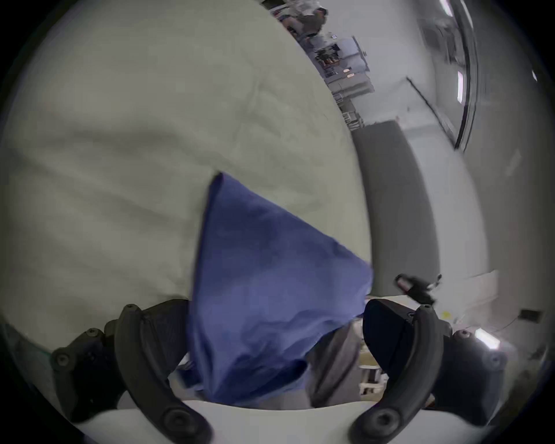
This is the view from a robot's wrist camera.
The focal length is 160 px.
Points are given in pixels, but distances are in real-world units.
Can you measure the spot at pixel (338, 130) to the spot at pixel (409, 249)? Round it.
Approx. 83 cm
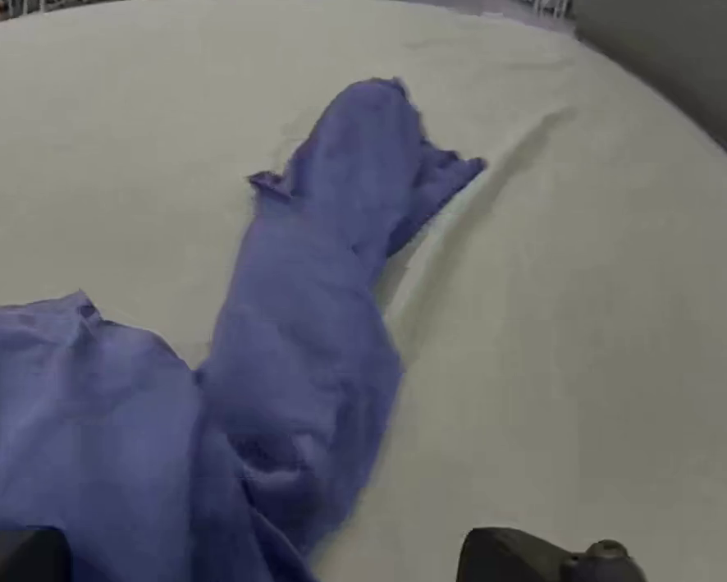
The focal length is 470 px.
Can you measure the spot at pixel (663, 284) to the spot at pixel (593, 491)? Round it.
Approx. 20 cm
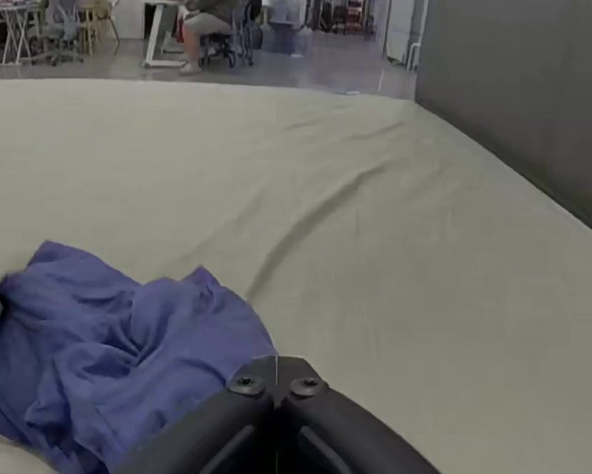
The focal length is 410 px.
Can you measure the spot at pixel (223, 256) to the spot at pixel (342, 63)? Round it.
Approx. 584 cm
